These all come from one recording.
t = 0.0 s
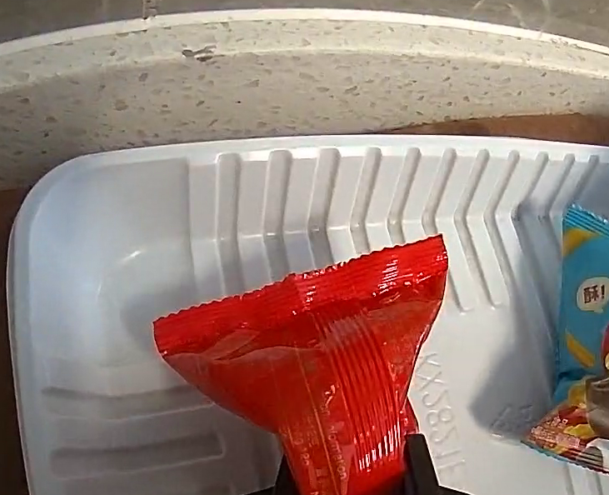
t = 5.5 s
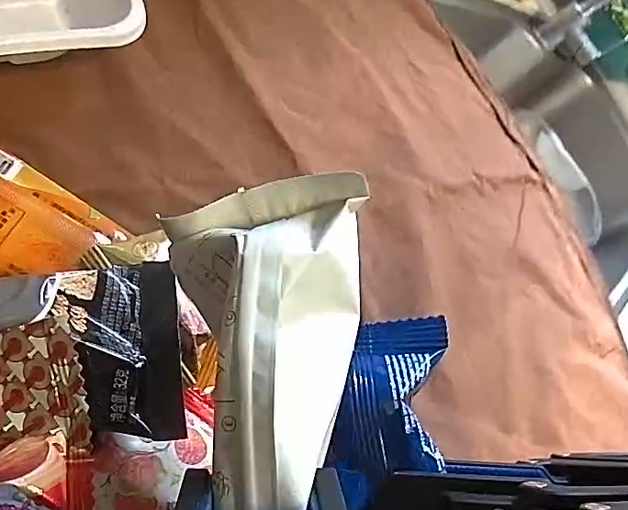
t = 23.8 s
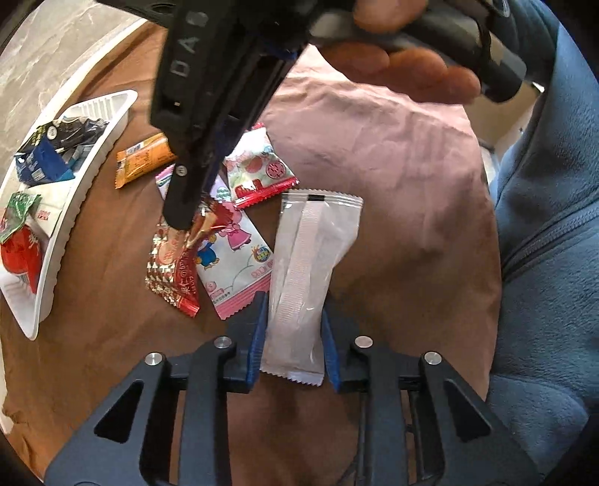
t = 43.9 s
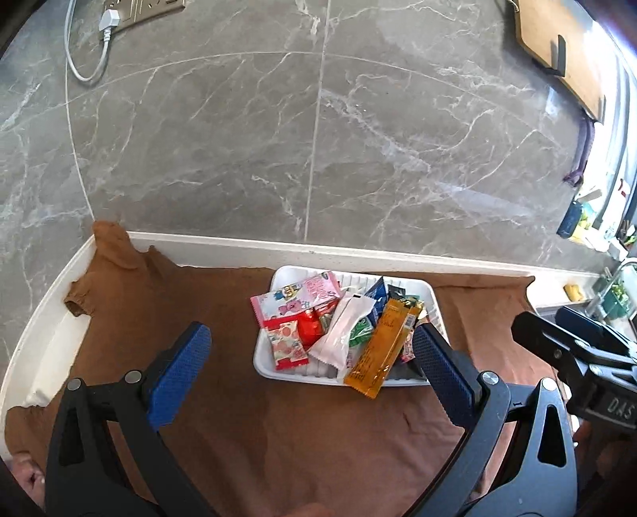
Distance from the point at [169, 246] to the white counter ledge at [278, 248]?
20.2 centimeters
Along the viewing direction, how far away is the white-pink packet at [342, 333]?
26.5 centimeters
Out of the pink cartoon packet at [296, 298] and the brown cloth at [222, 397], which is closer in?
the brown cloth
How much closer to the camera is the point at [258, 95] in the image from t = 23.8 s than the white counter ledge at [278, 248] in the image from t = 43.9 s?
29.4 centimeters
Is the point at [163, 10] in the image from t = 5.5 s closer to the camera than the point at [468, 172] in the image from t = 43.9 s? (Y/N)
Y
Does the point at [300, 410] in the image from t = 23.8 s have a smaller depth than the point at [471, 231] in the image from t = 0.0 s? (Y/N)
Y
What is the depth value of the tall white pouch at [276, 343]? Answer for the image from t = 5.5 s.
11.1 centimeters
